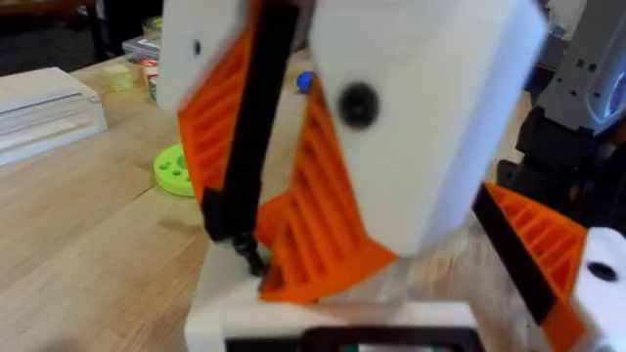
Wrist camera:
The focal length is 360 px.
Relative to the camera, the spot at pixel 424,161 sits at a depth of eight centimetres.
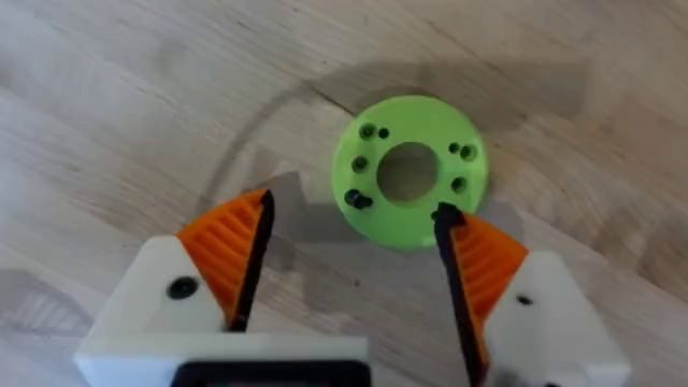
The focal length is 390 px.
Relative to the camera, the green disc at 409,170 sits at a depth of twenty-four centimetres.
